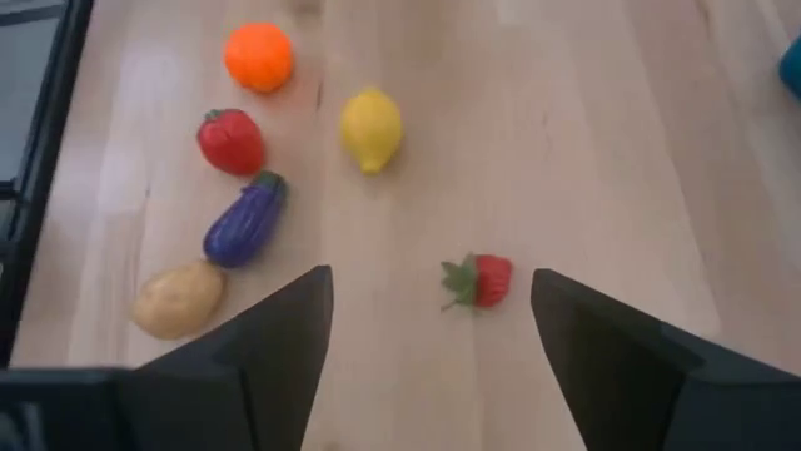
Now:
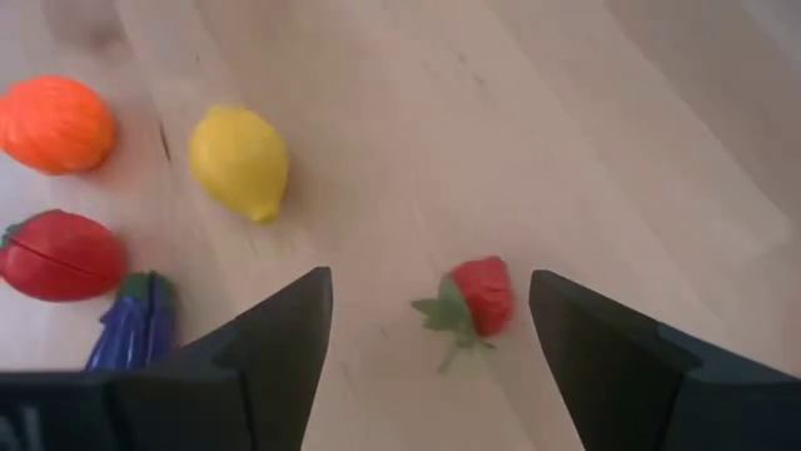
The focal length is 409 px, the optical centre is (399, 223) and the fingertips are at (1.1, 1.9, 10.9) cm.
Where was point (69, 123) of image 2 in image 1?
[269, 59]
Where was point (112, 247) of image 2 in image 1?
[261, 148]
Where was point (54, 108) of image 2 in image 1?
[266, 46]
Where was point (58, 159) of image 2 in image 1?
[251, 79]
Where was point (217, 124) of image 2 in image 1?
[367, 100]
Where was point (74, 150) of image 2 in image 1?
[263, 77]
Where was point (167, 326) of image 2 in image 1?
[273, 217]
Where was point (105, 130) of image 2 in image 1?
[286, 71]
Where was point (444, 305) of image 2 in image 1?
[462, 273]
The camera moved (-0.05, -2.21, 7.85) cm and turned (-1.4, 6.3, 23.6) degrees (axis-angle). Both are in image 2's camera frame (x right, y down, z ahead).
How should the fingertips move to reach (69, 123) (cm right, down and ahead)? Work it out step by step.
Match in image 1: (269, 59)
Lens distortion: small
Without the rotation = (269, 59) rotated by (1.4, -6.3, -23.6) degrees = (156, 118)
Shift in x = 156 - 69 = 87 px
Pixels from centre = 156 - 399 = -243 px
Depth = (focal length · move right - pixels from centre · move ahead) / shift = (409 · (-0.05) - (-243) · 7.85) / 87 = (-20.45 - (-1907.55)) / 87 = 1887.1 / 87 = 21.7 cm
Right of the camera ≈ -17.8 cm
Down from the camera ≈ -5.4 cm
From the fingertips = (right, down, depth) - fingertips = (-17.8, -5.4, 21.7) - (1.1, 1.9, 10.9) = (-18.9, -7.3, 10.8) cm
If I closed now, would that point be between the fingertips? no
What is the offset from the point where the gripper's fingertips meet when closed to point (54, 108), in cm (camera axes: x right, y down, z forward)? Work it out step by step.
Match in image 1: (266, 46)
Lens distortion: small
Without the rotation = (266, 46) rotated by (1.4, -6.3, -23.6) degrees = (147, 107)
Shift in x = 147 - 54 = 93 px
Pixels from centre = 147 - 399 = -252 px
Depth = (focal length · move right - pixels from centre · move ahead) / shift = (409 · (-0.05) - (-252) · 7.85) / 93 = (-20.45 - (-1978.2)) / 93 = 1957.75 / 93 = 21.1 cm
Right of the camera ≈ -18.1 cm
Down from the camera ≈ -6.0 cm
From the fingertips = (right, down, depth) - fingertips = (-18.1, -6.0, 21.1) - (1.1, 1.9, 10.9) = (-19.2, -7.9, 10.2) cm
If I closed now, would that point be between the fingertips? no
